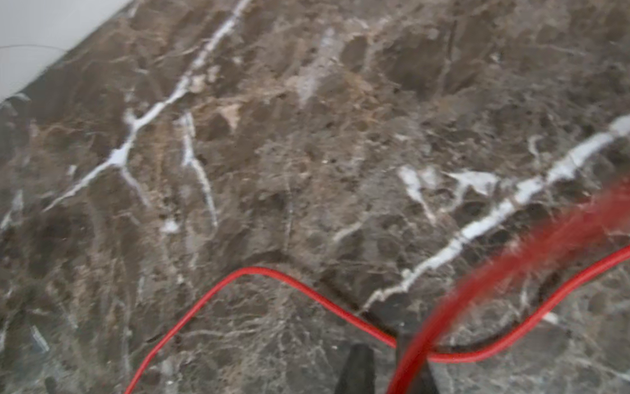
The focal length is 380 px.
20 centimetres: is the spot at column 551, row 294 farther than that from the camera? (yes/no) No
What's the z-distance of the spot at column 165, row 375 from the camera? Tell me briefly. The camera is 27.0 centimetres from the spot at column 165, row 375.
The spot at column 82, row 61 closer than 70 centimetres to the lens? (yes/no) Yes
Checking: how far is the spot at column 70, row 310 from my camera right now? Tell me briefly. I'd say 32.8 centimetres.
